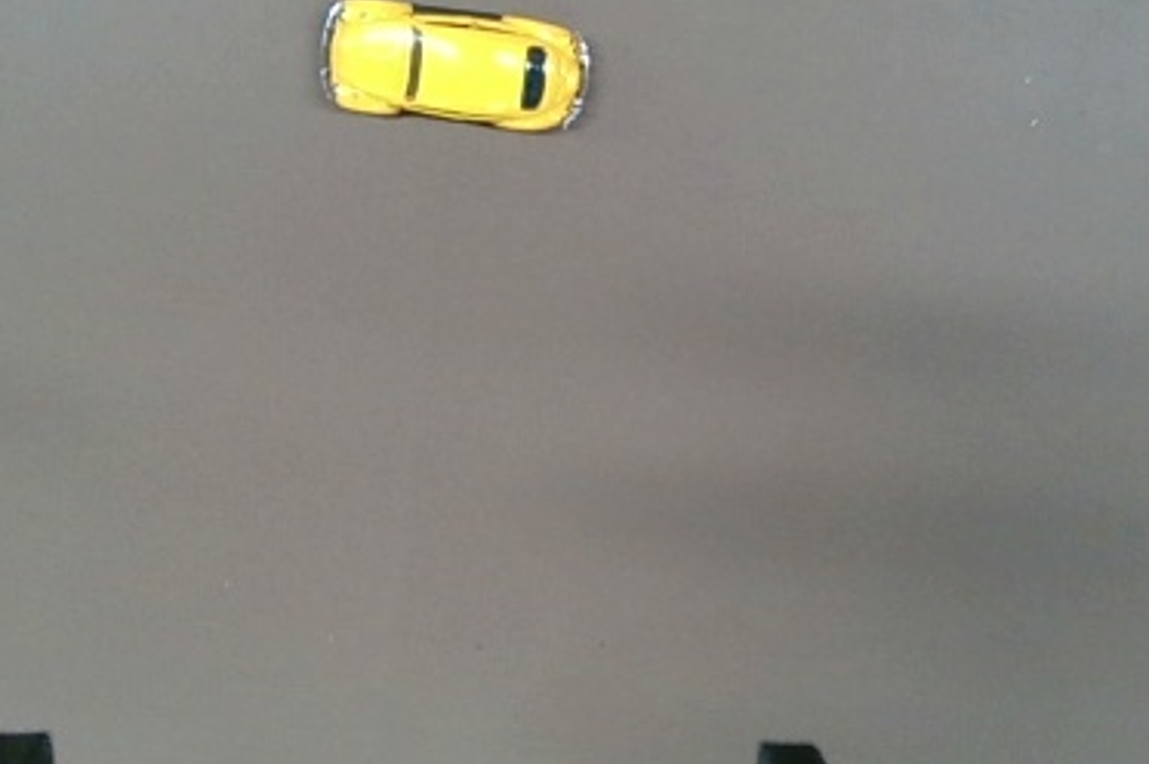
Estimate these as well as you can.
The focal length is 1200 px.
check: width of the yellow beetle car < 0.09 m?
Yes
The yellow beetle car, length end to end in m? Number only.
0.111
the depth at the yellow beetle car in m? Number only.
0.487
